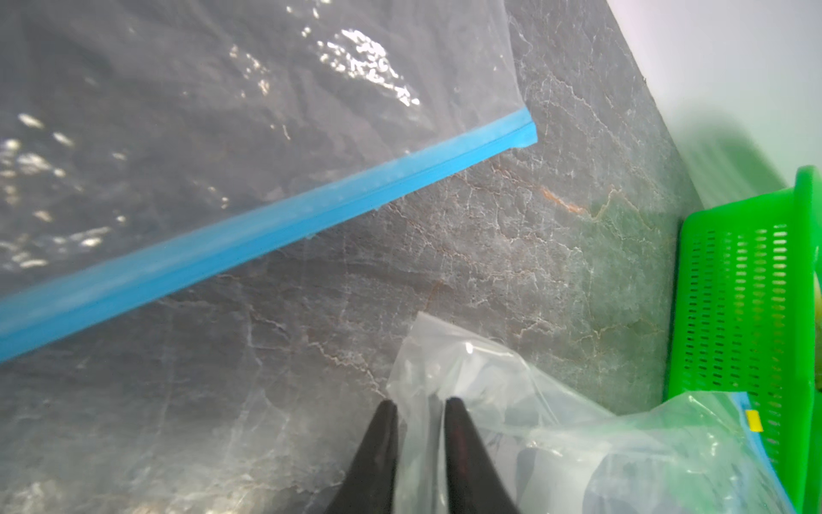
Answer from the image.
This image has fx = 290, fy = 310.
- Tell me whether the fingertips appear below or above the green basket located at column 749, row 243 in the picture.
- Below.
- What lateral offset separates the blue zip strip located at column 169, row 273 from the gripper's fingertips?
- Left 62 mm.
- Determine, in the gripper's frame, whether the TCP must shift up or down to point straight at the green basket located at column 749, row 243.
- Down.
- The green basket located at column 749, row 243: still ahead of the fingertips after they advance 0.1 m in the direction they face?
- Yes.
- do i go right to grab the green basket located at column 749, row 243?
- Yes.
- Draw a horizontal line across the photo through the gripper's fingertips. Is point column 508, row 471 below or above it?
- Below.
